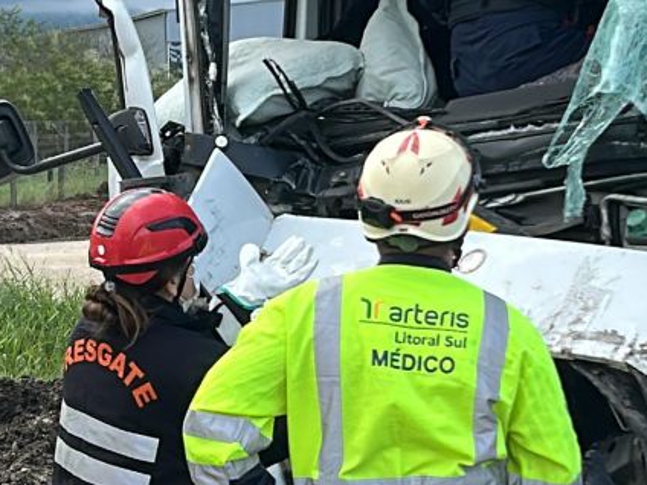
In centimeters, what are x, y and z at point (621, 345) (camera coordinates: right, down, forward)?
(65, 23, 288)

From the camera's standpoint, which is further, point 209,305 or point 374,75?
point 374,75

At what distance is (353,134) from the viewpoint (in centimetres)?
387

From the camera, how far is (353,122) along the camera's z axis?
3884 millimetres

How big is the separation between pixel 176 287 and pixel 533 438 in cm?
104

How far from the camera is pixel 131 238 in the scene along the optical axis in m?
3.01

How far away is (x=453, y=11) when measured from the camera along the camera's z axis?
4.13 meters

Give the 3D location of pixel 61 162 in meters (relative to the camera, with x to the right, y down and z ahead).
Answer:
(-0.75, -0.23, 3.74)

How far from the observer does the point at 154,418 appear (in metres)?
2.94

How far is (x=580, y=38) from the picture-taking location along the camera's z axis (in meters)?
3.92

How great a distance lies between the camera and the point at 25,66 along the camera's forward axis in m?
35.6

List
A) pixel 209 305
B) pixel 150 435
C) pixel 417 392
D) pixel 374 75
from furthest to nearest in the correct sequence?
pixel 374 75 → pixel 209 305 → pixel 150 435 → pixel 417 392

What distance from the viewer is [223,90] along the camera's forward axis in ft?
12.6

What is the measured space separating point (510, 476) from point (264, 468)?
1.60 feet

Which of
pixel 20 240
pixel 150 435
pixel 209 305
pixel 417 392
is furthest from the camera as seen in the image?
pixel 20 240

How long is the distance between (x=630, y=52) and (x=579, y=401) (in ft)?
2.85

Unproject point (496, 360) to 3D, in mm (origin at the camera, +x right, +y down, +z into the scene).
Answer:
(314, 214, 2370)

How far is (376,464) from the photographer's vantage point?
2.36m

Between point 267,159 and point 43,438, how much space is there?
332cm

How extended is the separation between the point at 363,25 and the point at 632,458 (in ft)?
7.86

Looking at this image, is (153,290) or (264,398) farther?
(153,290)

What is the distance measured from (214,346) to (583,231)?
103 cm
